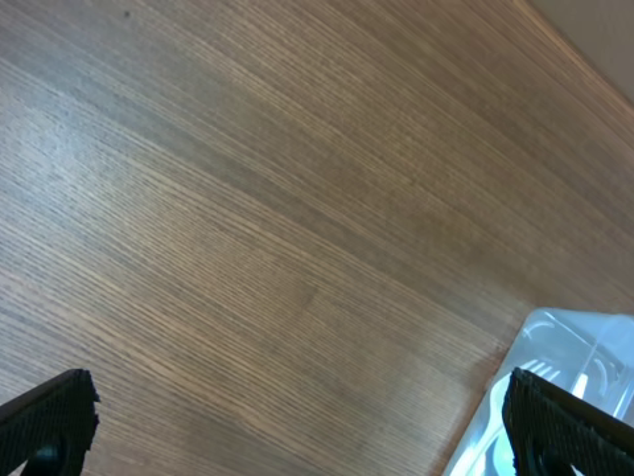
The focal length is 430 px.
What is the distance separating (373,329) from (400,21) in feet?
0.721

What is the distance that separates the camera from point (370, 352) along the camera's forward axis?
0.297 m

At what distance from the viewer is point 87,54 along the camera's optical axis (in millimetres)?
247

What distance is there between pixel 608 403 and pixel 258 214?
0.325 metres

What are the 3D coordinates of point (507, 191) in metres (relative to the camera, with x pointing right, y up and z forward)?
(0.147, 0.036, 0.334)

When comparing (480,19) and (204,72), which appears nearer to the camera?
(204,72)

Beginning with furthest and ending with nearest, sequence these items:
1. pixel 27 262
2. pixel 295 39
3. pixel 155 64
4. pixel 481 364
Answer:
pixel 481 364 > pixel 295 39 > pixel 155 64 > pixel 27 262

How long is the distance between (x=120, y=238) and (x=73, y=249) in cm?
2.7

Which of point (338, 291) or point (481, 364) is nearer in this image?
point (338, 291)

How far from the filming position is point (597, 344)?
34.7 centimetres

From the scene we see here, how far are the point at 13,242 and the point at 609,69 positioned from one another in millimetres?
454

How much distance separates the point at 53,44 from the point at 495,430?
0.392 metres

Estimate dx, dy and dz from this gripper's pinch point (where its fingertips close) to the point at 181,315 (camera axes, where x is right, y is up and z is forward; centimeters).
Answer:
(-7.9, -1.3, 16.5)

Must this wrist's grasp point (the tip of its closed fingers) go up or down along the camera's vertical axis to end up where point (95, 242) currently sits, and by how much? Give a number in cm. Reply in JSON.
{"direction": "up", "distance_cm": 3.1}

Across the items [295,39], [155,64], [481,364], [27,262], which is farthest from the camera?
[481,364]

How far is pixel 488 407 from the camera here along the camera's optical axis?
323 millimetres

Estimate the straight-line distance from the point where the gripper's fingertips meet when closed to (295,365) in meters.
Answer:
0.193

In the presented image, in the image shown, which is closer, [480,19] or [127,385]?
[127,385]

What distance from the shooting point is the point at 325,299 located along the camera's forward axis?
288 mm

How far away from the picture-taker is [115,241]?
25.0 cm

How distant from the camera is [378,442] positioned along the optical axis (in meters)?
0.298

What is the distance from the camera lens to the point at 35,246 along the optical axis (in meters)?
0.237

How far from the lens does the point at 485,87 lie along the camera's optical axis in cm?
32.9

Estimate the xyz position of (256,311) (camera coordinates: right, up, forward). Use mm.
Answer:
(-39, -47, 274)

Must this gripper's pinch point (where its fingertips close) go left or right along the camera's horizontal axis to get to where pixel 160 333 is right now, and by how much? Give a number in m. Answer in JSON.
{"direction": "left", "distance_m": 0.091}

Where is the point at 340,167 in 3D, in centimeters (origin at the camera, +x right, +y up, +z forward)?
(1.5, 4.8, 29.3)

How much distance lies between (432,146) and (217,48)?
163 millimetres
